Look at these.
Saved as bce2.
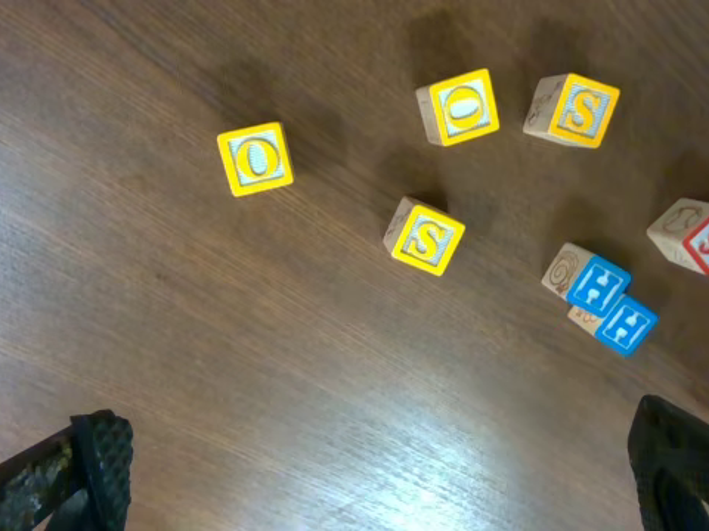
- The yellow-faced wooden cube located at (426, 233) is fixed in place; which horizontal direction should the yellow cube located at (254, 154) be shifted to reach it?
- right
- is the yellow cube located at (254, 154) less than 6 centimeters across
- yes
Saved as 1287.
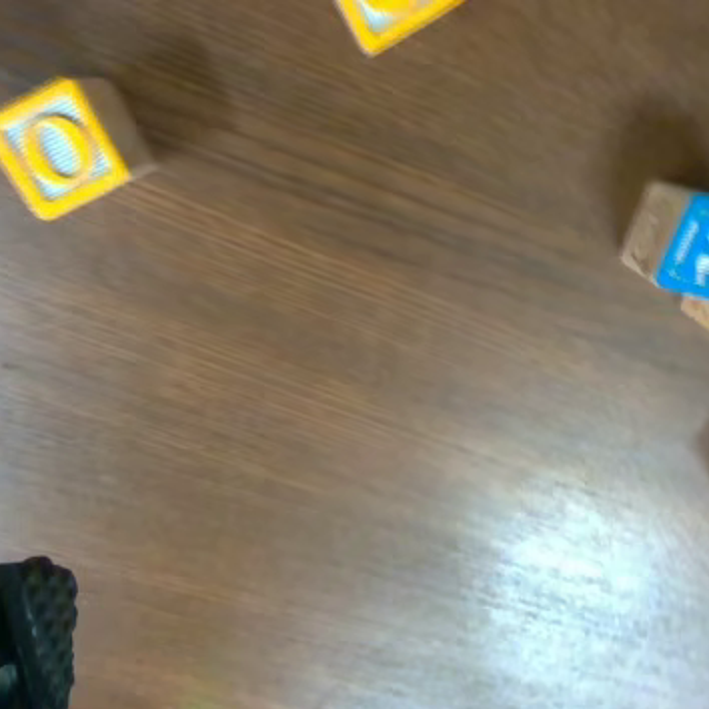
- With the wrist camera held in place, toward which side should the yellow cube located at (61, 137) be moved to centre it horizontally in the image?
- right
